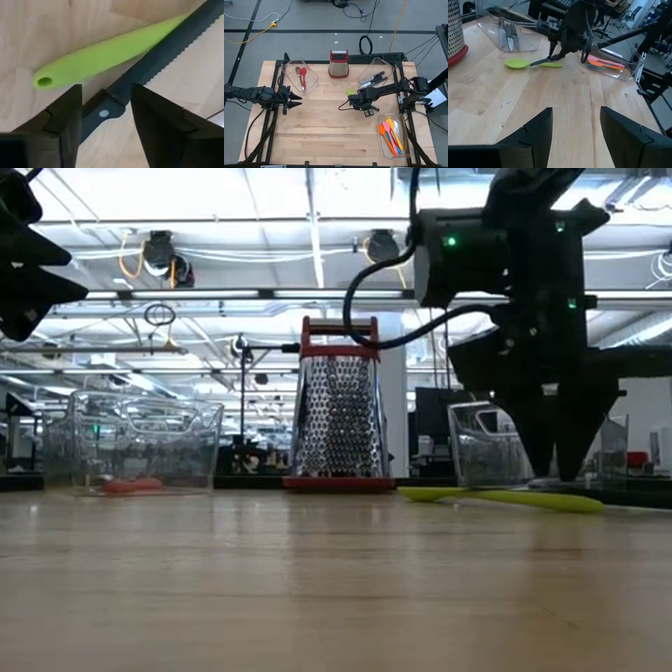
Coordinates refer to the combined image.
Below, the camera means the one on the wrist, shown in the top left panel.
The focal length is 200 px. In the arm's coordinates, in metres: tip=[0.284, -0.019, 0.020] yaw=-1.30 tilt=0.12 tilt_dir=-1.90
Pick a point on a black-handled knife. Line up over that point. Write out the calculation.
Black-handled knife: at (185, 31)
Spot straight below the gripper: (100, 74)
Offset right in the image ≈ 0.042 m
Offset up in the image ≈ 0.030 m
Image right, in the arm's axes = (cos(yaw), sin(yaw)) = (cos(-1.30), sin(-1.30)) = (0.267, -0.964)
Image up, in the arm's axes = (-sin(yaw), cos(yaw)) = (0.964, 0.267)
Move = offset right · image right + offset up · image up = 0.042 · (0.267, -0.964) + 0.030 · (0.964, 0.267) = (0.040, -0.032) m
Target = tip + move = (0.284, -0.019) + (0.040, -0.032) = (0.324, -0.051) m
Distance to move = √(0.040² + (-0.032)²) = 0.051 m
Lined up before the move (within 0.02 m)? 0.051 ≥ 0.02, so no
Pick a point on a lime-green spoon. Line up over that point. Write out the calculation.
Lime-green spoon: at (103, 56)
Spot straight below the gripper: (100, 74)
Offset right in the image ≈ 0.000 m
Offset up in the image ≈ 0.016 m
Image right, in the arm's axes = (cos(yaw), sin(yaw)) = (cos(-1.30), sin(-1.30)) = (0.267, -0.964)
Image up, in the arm's axes = (-sin(yaw), cos(yaw)) = (0.964, 0.267)
Move = offset right · image right + offset up · image up = 0.000 · (0.267, -0.964) + 0.016 · (0.964, 0.267) = (0.015, 0.004) m
Target = tip + move = (0.284, -0.019) + (0.015, 0.004) = (0.299, -0.015) m
Distance to move = √(0.015² + 0.004²) = 0.016 m
Lined up before the move (within 0.02 m)? 0.016 < 0.02, so yes
